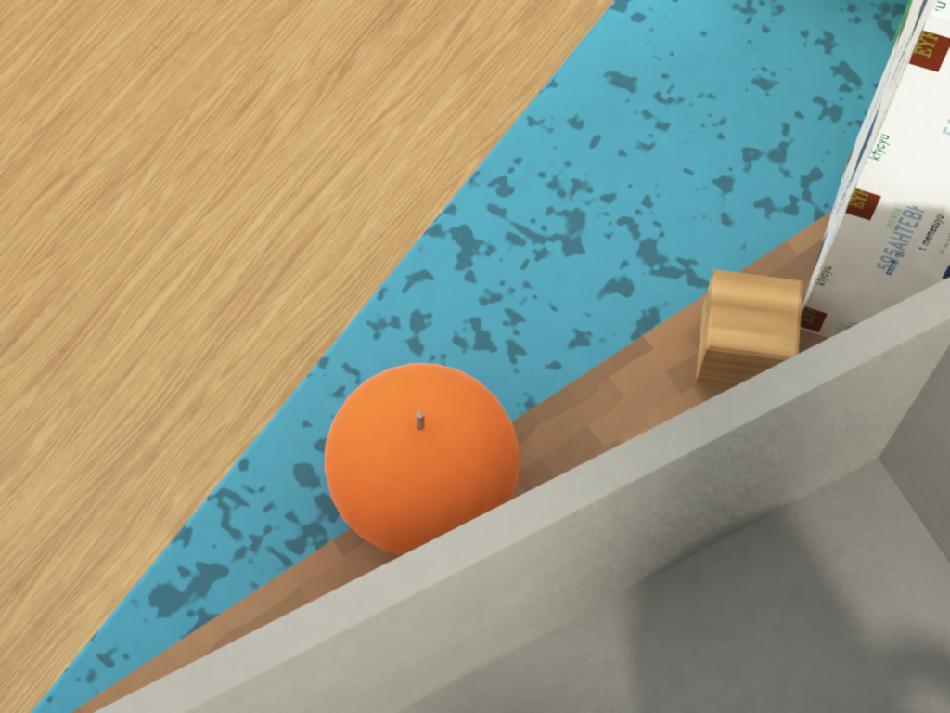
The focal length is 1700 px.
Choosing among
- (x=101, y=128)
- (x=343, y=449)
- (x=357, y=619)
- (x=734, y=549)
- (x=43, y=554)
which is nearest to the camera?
(x=357, y=619)

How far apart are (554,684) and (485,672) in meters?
0.02

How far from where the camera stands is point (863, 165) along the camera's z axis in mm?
512

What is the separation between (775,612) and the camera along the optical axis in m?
0.56

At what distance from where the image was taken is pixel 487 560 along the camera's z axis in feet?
1.46

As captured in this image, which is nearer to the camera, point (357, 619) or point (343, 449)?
point (357, 619)

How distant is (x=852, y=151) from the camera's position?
2.027 feet

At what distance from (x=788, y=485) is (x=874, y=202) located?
9.5cm

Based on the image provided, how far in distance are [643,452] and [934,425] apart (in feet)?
0.41

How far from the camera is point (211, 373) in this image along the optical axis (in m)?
1.60

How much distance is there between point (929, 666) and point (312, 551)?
8.06 inches

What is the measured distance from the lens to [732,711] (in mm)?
543

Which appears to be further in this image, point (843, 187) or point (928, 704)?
point (843, 187)

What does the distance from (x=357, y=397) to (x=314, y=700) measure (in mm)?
103

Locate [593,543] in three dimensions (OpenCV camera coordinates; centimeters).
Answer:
(3.4, 5.3, 48.5)

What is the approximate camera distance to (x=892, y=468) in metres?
0.57

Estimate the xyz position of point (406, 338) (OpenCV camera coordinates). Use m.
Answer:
(-0.024, -0.006, 0.602)

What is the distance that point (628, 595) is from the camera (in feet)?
1.83

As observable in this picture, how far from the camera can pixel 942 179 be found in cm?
49.4

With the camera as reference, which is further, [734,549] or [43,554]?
[43,554]

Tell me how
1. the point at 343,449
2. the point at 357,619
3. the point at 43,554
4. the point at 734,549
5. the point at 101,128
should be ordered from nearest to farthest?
1. the point at 357,619
2. the point at 343,449
3. the point at 734,549
4. the point at 43,554
5. the point at 101,128

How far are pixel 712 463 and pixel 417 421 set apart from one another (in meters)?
0.09

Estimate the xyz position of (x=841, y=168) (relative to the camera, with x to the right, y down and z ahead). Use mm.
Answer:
(136, -70, 633)
